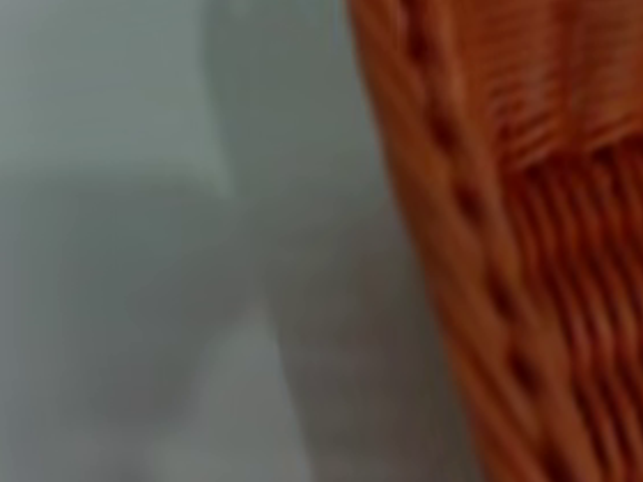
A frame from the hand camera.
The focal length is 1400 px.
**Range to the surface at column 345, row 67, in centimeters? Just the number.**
35.3

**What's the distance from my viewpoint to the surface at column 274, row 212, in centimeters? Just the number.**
33.3

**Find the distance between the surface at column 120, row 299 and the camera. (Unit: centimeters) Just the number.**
31.7

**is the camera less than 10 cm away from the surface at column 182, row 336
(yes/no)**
No.

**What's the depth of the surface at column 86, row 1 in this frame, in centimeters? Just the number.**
34.6

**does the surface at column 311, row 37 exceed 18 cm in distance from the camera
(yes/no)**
Yes.

